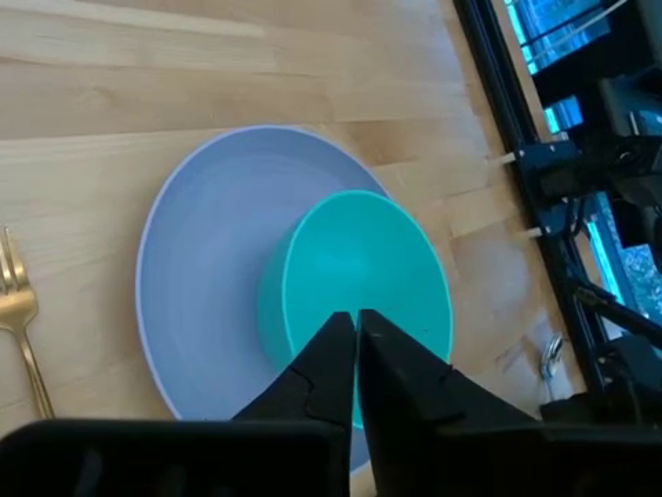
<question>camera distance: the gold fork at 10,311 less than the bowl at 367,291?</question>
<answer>Yep.</answer>
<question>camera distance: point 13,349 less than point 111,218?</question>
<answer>Yep.</answer>
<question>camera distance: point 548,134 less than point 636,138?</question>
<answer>Nope.</answer>
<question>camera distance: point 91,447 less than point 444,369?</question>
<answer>Yep.</answer>
